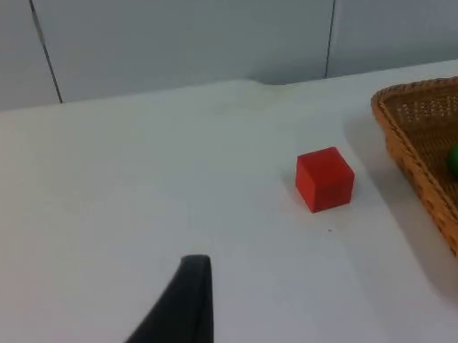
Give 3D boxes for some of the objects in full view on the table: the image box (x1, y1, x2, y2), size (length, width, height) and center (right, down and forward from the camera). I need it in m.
- red cube: [296, 147, 354, 213], [0.052, 0.047, 0.049], [0.104, 0.014, 0.611] m

